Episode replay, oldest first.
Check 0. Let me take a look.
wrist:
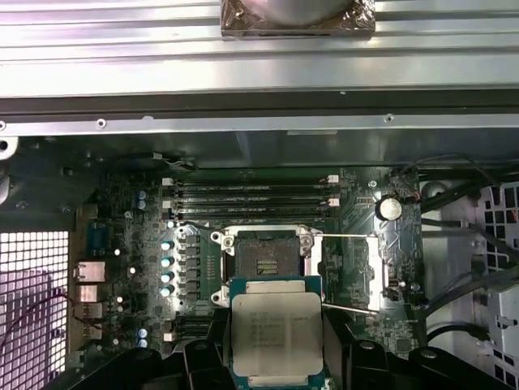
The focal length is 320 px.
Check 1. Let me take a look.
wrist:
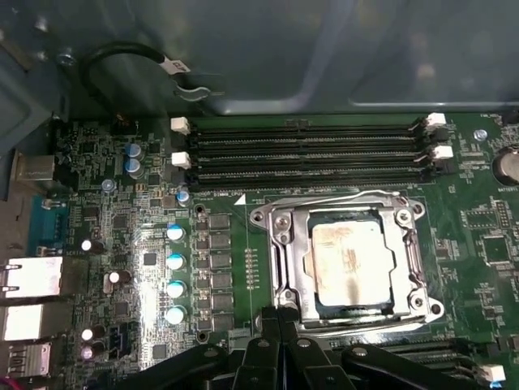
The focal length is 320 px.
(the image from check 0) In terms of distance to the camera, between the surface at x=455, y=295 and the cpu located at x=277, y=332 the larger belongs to the surface at x=455, y=295.
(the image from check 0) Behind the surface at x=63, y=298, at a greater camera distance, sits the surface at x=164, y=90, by 73 mm.
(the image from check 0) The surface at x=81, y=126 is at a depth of 155 mm.
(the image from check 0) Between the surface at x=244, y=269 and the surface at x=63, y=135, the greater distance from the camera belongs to the surface at x=244, y=269.
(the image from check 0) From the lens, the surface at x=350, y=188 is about 299 mm away.
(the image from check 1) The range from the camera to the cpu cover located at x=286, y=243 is 174 mm.
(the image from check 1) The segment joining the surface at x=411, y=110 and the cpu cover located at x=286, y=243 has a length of 117 mm.
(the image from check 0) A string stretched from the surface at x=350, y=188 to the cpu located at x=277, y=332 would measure 182 mm.
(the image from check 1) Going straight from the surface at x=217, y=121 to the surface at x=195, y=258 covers 80 mm.
